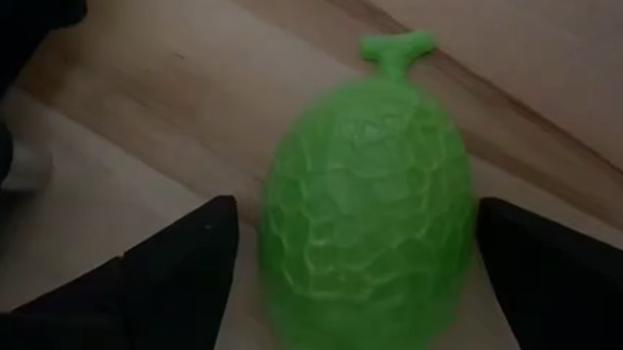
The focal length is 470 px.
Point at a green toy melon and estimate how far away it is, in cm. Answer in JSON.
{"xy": [366, 225], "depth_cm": 8.8}
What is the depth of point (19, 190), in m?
0.107
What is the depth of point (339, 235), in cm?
8.9
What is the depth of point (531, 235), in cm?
8.3
